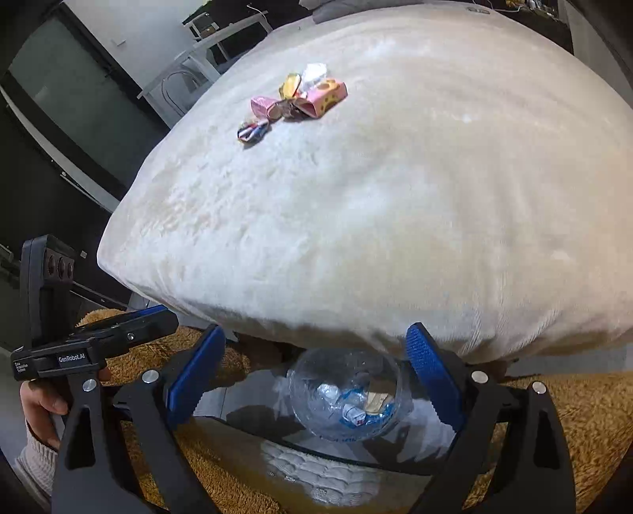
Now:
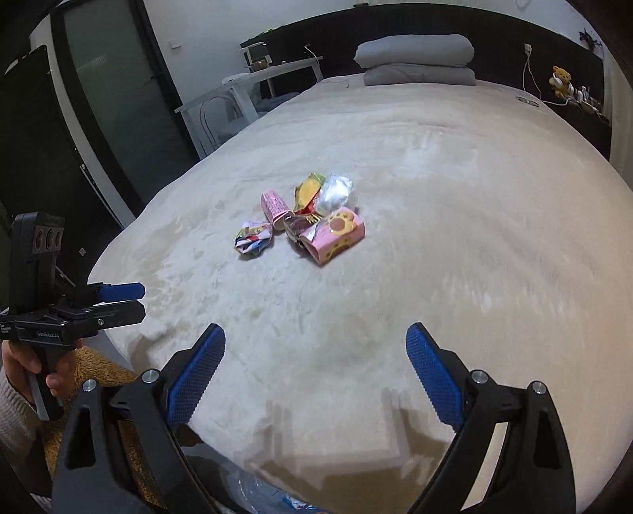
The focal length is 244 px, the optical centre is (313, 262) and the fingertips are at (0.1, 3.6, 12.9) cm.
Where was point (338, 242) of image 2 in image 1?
[328, 96]
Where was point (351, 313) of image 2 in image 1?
[355, 135]
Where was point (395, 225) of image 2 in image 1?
[371, 84]
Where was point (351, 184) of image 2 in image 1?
[326, 65]
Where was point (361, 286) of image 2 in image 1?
[356, 118]
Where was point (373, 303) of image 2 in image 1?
[370, 125]
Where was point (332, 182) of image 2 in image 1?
[309, 67]
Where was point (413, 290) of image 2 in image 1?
[401, 115]
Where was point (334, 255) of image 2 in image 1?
[326, 108]
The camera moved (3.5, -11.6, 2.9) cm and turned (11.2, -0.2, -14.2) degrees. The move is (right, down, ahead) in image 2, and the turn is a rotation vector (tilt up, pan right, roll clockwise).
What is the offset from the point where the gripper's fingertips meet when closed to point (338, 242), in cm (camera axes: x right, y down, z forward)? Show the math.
Match in image 1: (328, 96)
Lens distortion: too large to triangulate
Estimated depth ≈ 24.7 cm
Right of the camera = (x − centre x) × depth / focal length = (338 − 313) × 24.7 / 244 = 2.5 cm
Down from the camera = (y − centre y) × depth / focal length = (242 − 262) × 24.7 / 244 = -2.0 cm
From the fingertips = (right, down, depth) − fingertips = (2.5, -2.0, 24.7) − (0.1, 3.6, 12.9) = (2.4, -5.6, 11.8) cm
Between the fingers? no
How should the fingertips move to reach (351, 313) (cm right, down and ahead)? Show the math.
Match in image 1: (355, 135)
Lens distortion: too large to triangulate
Estimated depth ≈ 21.8 cm
Right of the camera ≈ 3.5 cm
Down from the camera ≈ 4.7 cm
From the fingertips = (right, down, depth) − fingertips = (3.5, 4.7, 21.8) − (0.1, 3.6, 12.9) = (3.4, 1.1, 8.9) cm
Between the fingers? no
